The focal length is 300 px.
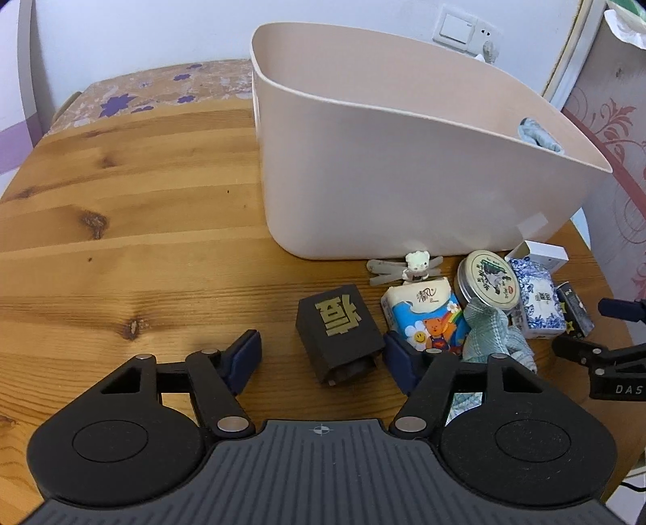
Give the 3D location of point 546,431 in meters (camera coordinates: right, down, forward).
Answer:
(0.052, 0.038, 0.048)

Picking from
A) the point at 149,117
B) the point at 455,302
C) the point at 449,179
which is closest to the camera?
the point at 449,179

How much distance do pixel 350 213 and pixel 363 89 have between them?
19.9cm

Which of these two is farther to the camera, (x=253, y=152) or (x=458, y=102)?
(x=458, y=102)

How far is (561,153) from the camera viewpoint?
0.221 metres

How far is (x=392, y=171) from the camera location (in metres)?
0.130

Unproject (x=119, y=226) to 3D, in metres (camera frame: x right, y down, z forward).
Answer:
(-0.162, -0.033, 0.200)

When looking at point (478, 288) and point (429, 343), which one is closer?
point (429, 343)

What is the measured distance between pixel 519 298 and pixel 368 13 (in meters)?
0.526

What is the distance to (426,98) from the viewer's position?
0.956ft

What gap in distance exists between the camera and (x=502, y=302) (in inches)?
7.21

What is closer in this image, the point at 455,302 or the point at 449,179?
the point at 449,179

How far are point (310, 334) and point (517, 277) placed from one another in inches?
6.71

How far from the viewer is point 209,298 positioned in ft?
0.588

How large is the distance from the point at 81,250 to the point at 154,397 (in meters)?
0.192

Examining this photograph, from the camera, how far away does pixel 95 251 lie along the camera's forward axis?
184mm

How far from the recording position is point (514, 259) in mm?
212

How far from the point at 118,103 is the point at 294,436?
0.477 m

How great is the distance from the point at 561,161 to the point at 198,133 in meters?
0.321

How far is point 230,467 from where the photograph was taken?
0.047 meters

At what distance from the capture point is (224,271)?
19.1 cm

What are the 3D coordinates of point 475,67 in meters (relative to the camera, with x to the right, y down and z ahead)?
(0.176, -0.230, 0.259)

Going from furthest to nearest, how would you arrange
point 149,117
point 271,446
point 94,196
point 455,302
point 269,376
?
point 149,117 > point 94,196 > point 455,302 > point 269,376 > point 271,446
